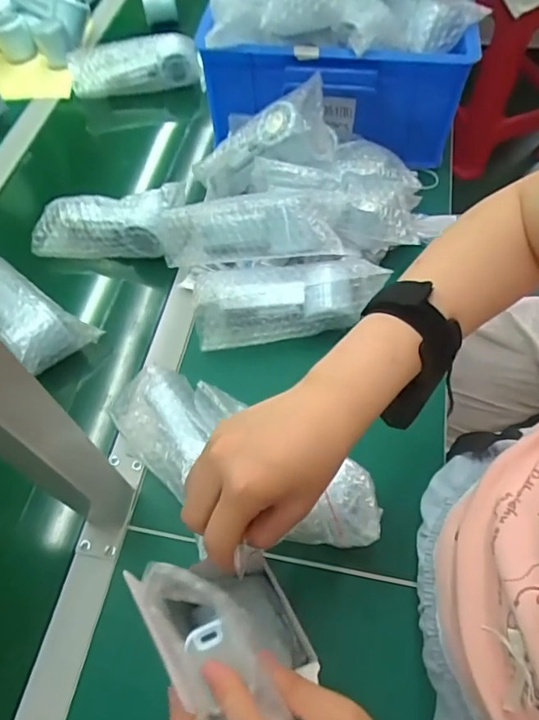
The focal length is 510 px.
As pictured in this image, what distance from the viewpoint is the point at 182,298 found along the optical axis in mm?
653

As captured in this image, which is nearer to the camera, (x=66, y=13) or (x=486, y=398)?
(x=66, y=13)

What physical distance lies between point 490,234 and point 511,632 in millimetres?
232

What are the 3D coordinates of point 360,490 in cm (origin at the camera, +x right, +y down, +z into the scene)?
(7.8, 11.3, 44.5)

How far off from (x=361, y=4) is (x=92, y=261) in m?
0.465

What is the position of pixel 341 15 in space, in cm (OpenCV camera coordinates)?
(8.5, -40.6, 60.6)

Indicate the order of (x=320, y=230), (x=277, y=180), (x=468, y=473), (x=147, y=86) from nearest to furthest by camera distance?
(x=468, y=473), (x=320, y=230), (x=277, y=180), (x=147, y=86)

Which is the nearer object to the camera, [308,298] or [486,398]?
[308,298]

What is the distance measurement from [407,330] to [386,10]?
518mm

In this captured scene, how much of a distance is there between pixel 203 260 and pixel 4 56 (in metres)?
0.605

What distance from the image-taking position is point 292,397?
30.5 centimetres

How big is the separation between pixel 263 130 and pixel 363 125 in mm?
182

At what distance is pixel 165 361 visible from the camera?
694 mm

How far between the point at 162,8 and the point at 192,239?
0.568 m

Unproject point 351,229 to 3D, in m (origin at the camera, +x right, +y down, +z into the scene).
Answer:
(0.096, -0.154, 0.606)

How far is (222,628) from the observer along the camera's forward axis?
10.55 inches

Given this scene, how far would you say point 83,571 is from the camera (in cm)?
48.4

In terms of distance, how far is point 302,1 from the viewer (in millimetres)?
563

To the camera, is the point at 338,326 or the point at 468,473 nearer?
the point at 468,473

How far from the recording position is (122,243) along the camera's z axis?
0.649 metres

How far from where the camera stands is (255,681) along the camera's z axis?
25.3 cm

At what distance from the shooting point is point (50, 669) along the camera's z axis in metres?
0.461

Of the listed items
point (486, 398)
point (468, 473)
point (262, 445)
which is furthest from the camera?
point (486, 398)
